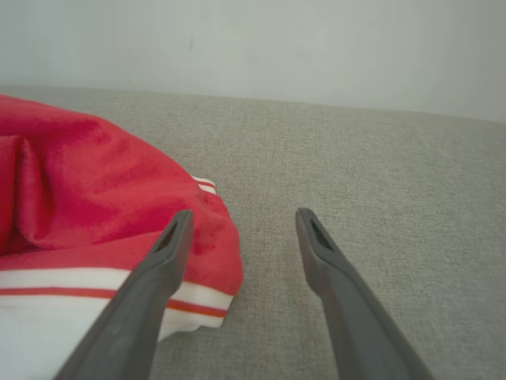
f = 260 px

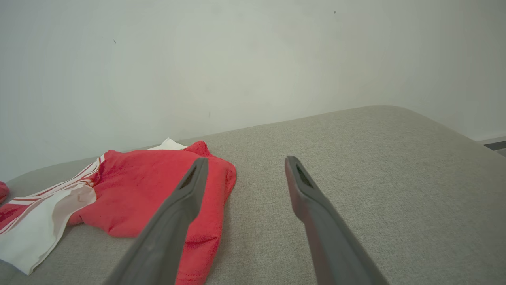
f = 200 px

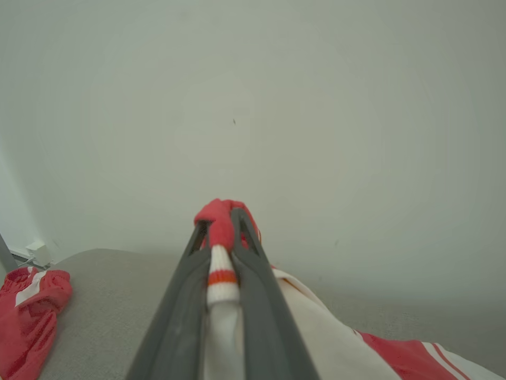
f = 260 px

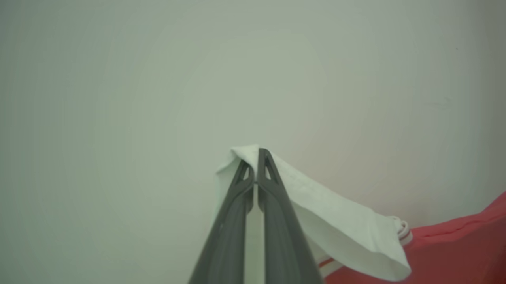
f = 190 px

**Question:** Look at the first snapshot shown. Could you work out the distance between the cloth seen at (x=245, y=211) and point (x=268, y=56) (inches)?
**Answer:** 11.9 inches.

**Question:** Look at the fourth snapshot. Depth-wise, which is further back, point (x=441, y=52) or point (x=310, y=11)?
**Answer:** Point (x=441, y=52).

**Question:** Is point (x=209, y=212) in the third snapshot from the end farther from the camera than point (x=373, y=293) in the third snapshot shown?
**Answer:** No.

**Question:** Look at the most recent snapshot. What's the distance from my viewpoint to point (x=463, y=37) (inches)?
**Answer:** 15.9 inches.

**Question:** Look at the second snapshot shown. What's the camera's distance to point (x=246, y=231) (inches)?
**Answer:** 8.2 inches.

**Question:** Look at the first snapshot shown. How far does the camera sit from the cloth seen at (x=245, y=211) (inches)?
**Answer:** 6.6 inches.

